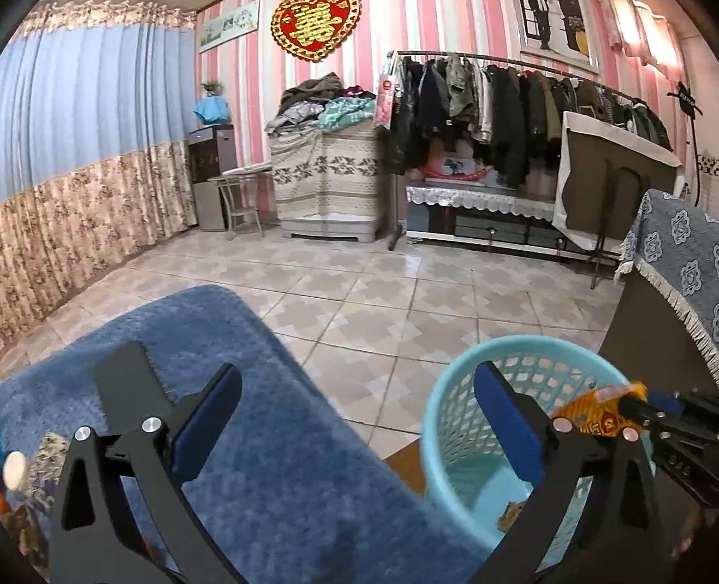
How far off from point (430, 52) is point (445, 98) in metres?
0.456

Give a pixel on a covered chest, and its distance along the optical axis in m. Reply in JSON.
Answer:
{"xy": [329, 173], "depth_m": 1.765}

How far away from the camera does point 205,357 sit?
26.5 cm

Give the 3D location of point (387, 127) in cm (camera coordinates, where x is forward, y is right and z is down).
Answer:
(149.3, 16.8, -97.7)

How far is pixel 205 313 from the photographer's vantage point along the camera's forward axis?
330mm

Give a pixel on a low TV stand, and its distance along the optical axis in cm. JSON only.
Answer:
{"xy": [481, 214], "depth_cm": 170.8}

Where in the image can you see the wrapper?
[596,408]

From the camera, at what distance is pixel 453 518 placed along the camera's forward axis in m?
0.131

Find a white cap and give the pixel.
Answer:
(15, 470)

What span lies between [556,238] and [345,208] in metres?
1.498

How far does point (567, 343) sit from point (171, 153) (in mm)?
3041

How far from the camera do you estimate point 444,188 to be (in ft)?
5.688

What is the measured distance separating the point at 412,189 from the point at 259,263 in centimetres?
110.1

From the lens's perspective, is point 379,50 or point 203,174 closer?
point 379,50

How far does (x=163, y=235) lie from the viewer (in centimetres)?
223.9

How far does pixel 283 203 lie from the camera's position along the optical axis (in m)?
1.974

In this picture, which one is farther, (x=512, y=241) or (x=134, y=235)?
(x=134, y=235)

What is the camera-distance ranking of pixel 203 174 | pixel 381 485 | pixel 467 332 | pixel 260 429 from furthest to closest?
pixel 203 174
pixel 467 332
pixel 260 429
pixel 381 485

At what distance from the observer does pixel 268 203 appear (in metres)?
2.350

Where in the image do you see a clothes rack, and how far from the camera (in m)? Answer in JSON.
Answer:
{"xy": [518, 103], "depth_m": 1.188}

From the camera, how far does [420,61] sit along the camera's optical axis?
140.2 centimetres

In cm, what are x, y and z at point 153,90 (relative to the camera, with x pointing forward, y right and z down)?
(157.7, -188.9, -184.4)
